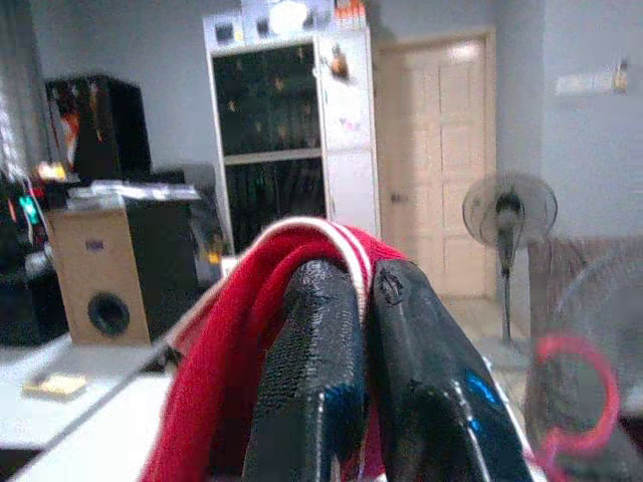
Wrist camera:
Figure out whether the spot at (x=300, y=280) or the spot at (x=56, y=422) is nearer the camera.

spot at (x=300, y=280)

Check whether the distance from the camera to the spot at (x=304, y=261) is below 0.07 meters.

No

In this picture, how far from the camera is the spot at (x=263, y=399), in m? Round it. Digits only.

0.06

